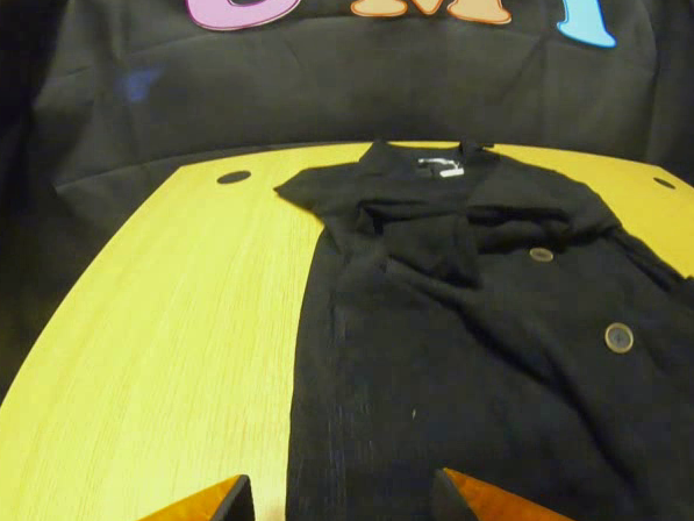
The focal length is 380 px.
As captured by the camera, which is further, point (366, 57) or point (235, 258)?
point (366, 57)

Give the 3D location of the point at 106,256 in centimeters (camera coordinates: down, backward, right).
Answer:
(-1.8, -35.5, -27.1)

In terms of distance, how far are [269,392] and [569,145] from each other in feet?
2.941

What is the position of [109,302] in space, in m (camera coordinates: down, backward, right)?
(0.033, -0.272, -0.207)

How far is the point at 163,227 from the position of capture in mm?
402

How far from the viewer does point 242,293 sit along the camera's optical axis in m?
0.268

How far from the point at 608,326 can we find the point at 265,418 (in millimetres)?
224

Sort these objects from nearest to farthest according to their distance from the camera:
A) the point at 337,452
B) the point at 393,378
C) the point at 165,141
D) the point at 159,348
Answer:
the point at 337,452 < the point at 393,378 < the point at 159,348 < the point at 165,141

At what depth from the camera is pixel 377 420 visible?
16.3 cm

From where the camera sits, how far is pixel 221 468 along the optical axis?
0.143 m

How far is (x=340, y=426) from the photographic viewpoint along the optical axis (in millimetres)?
162

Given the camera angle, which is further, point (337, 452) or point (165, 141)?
point (165, 141)

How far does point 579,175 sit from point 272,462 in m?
0.674

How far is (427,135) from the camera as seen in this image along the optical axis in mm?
745

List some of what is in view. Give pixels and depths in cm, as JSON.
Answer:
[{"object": "yellow wood-grain table", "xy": [138, 366], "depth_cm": 20.5}, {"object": "black buttoned cardigan", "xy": [476, 366], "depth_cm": 18.8}]

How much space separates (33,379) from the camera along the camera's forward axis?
193 millimetres

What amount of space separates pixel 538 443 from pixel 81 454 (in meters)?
0.252

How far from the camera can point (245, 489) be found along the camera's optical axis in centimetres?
11.2
